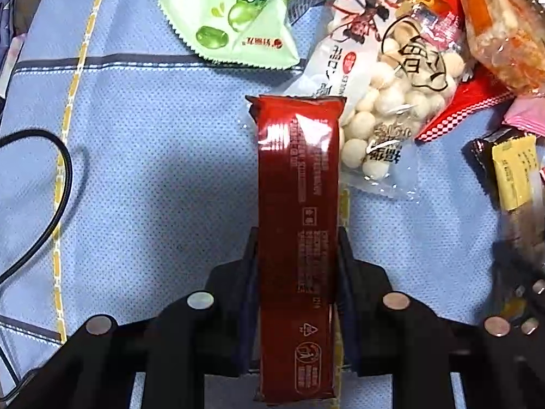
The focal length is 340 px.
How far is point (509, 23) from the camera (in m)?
0.132
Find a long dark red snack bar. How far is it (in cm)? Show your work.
Pixel: (295, 179)
Edge pixels: (257, 250), (338, 247)
Apparent span = √((338 − 257)² + (250 − 247)²) = 81 px
Physical span ≈ 2.6 cm
Depth = focal length × physical span / apparent span = 340 × 2.6 / 81 = 10.9 cm
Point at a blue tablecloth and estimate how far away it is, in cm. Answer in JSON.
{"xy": [147, 135], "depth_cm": 16.7}
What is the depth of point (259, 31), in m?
0.155
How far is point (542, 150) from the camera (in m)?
0.195
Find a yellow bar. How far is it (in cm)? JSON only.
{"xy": [513, 172], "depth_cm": 16.5}
